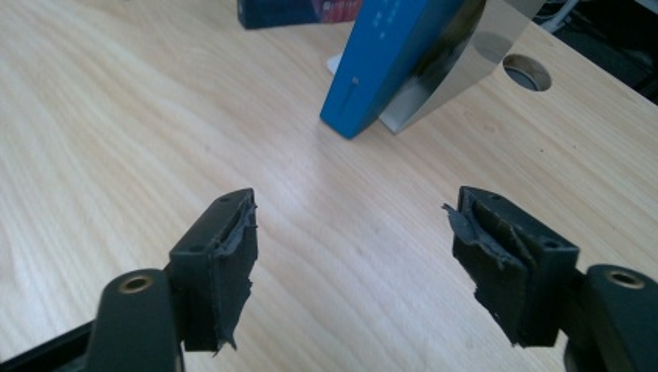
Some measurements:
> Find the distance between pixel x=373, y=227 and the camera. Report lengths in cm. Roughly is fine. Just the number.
21
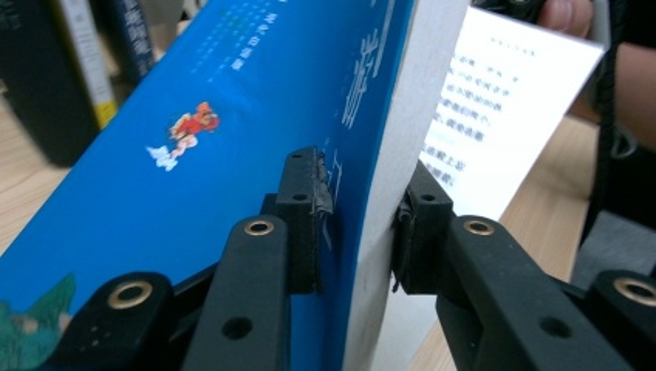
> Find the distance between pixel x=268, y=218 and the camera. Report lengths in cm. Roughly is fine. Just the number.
8
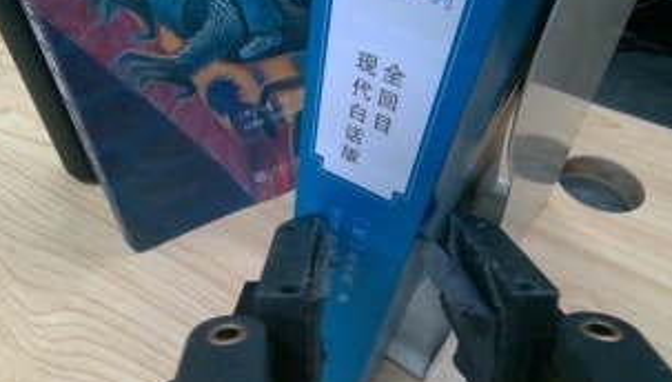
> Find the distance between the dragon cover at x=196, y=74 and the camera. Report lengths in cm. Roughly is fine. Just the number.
21
